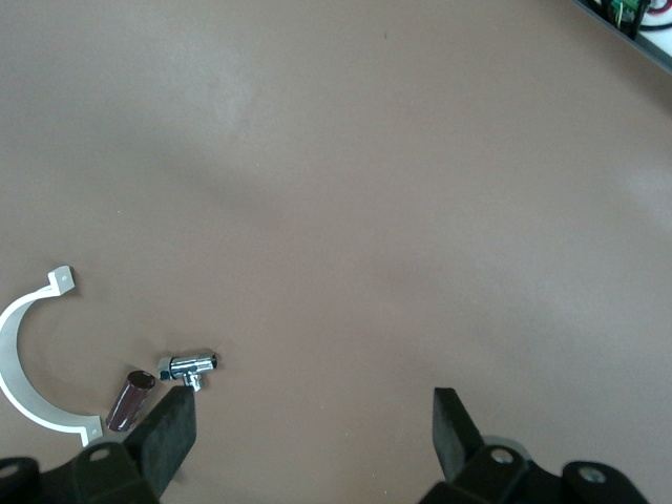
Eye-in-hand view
Can you estimate how wide the short dark cylinder actually is? Give it in centimeters. Digits only.
Answer: 2.6
how long is the short dark cylinder
Give it in centimeters. Digits only.
Answer: 6.8
For this image, determine the depth of the small metal fitting. Give it in centimeters. Digits only.
Answer: 42.7
How far off is the white curved bracket seen at (12, 366) from the small metal fitting seen at (189, 366)? Give it in centimeters. Digits only.
Answer: 20.5
